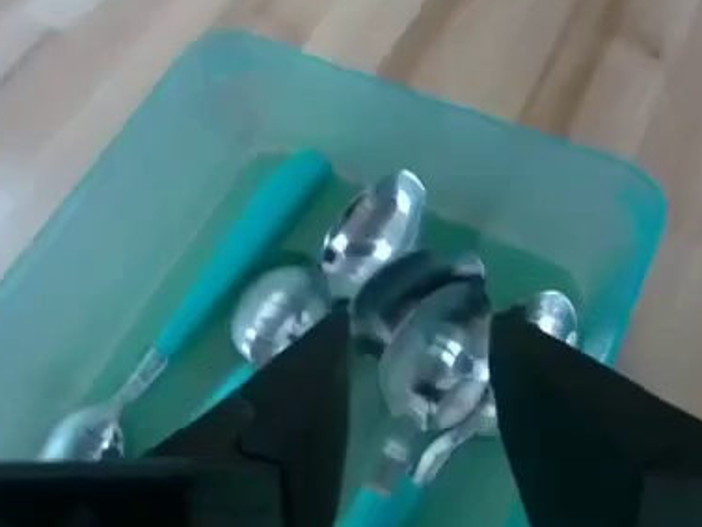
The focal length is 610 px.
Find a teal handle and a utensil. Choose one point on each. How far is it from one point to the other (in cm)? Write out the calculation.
Teal handle: pixel (297, 179), depth ≈ 26.9 cm
Utensil: pixel (371, 235), depth ≈ 24.6 cm
Gap across the image ≈ 4.1 cm
Depth gap = 26.9 - 24.6 = 2.3 cm
Straight-line distance = √(gap across the image² + depth gap²) = √(4.1² + 2.3²) = 4.7 cm
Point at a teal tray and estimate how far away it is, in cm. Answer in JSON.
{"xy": [540, 202], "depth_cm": 26.4}
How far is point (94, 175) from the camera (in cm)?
29.5
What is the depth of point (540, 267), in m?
0.250
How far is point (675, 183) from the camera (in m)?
0.263
